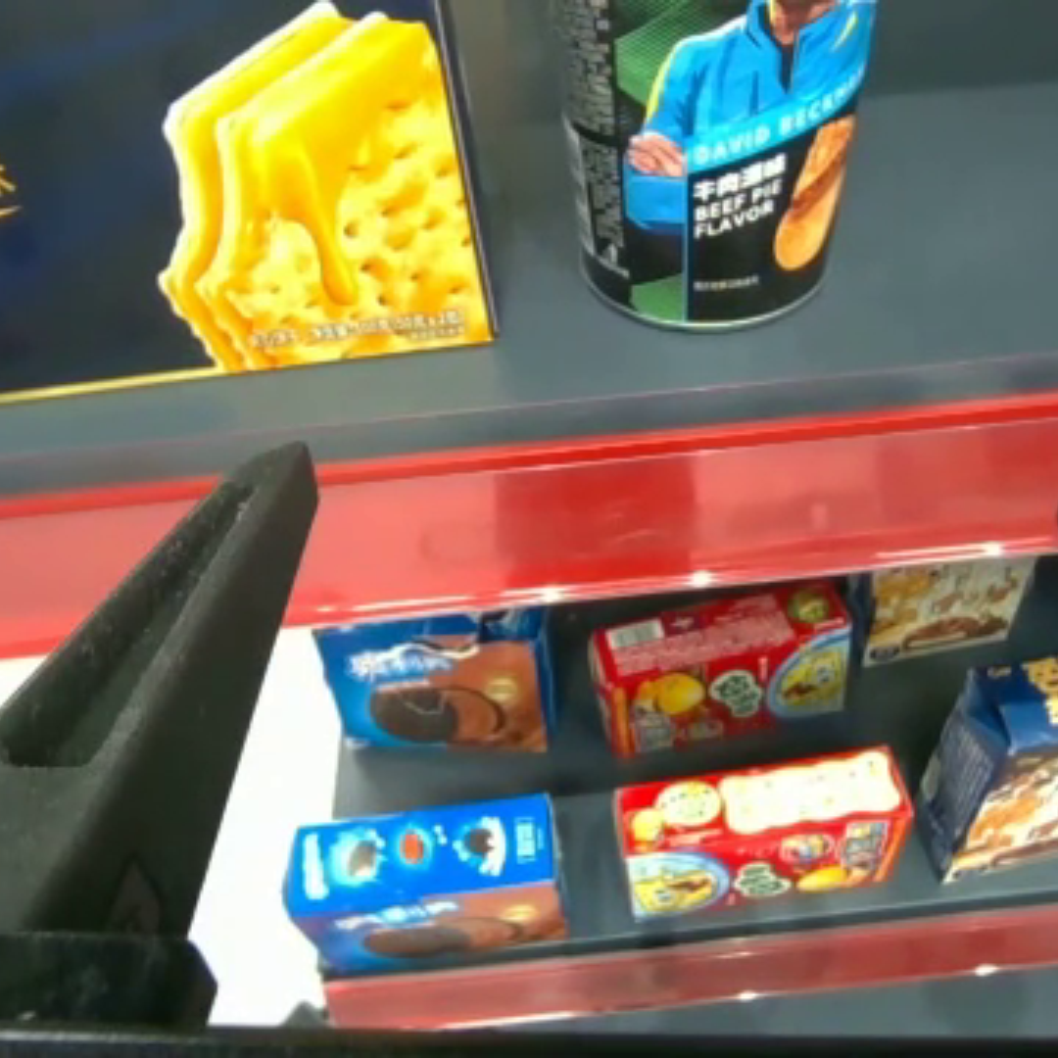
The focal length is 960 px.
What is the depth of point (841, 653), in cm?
61.4
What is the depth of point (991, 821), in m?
0.522
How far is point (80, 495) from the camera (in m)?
0.246
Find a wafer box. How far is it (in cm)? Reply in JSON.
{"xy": [39, 195], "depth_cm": 22.4}
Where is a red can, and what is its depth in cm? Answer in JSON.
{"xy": [724, 665], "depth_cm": 60.2}
